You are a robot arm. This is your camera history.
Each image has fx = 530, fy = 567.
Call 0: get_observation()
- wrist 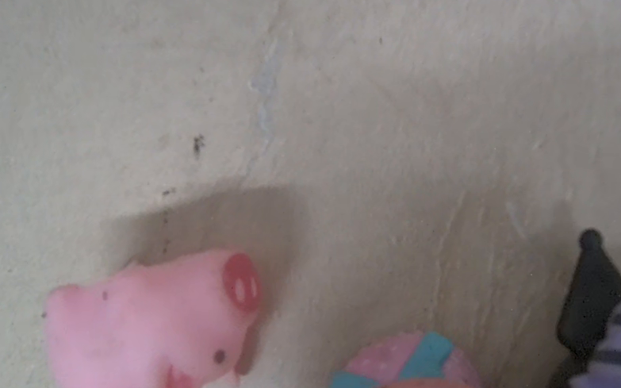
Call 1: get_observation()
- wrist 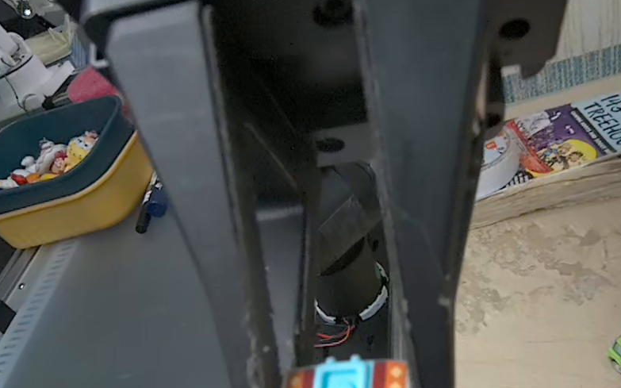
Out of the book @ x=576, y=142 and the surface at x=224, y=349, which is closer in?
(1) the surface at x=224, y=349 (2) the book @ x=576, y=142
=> 1
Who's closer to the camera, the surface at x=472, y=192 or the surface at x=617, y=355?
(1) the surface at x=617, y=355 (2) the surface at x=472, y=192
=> 2
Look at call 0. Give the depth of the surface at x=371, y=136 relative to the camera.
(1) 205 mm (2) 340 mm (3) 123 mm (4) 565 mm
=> 3
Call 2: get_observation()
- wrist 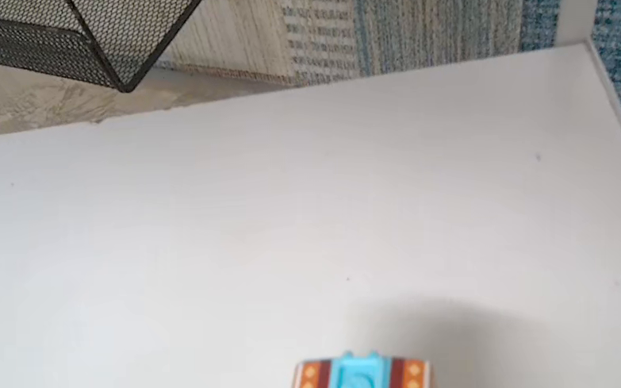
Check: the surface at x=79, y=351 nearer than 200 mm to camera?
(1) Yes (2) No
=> 1
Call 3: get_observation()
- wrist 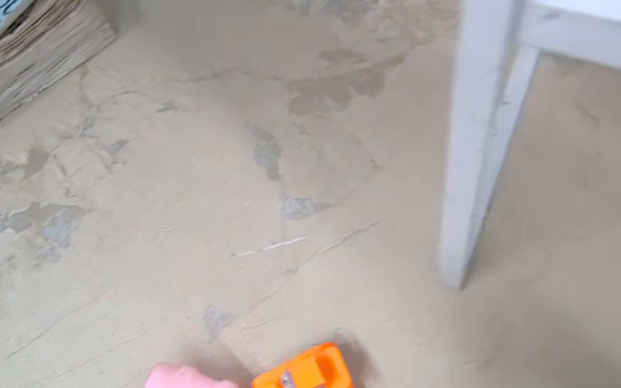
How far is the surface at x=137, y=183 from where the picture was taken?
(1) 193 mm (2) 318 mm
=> 2
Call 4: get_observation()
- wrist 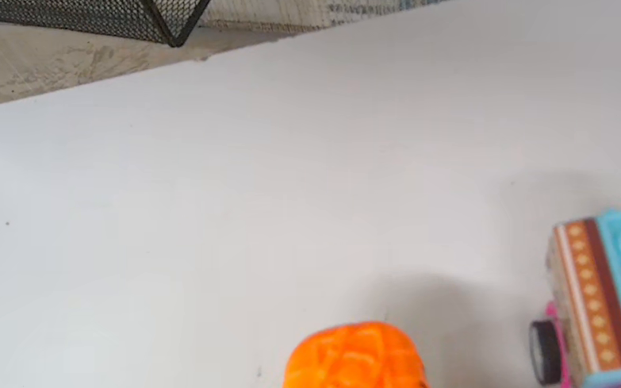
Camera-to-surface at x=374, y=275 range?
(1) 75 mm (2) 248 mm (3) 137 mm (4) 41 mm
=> 3
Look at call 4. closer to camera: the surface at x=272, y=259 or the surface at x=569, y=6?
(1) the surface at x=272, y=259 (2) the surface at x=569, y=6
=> 1
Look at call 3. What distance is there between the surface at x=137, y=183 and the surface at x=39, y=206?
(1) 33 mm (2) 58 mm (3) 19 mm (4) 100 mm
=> 2
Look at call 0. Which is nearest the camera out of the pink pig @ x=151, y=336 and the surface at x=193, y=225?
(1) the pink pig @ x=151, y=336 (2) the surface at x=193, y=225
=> 1
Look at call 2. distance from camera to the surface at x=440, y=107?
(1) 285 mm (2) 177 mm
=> 2
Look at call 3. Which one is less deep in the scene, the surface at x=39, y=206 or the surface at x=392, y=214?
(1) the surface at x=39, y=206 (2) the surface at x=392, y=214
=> 2
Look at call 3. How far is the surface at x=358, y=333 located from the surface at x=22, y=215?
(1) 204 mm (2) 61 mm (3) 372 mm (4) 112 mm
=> 1
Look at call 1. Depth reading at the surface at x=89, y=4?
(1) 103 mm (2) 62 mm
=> 1
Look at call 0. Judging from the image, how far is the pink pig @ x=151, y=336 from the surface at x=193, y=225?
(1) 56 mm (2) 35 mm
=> 2
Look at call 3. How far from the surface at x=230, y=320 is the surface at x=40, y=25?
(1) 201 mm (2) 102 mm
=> 1
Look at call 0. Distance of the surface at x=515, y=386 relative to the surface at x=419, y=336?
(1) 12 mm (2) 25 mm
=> 2
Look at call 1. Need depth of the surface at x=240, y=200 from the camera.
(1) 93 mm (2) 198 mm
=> 1
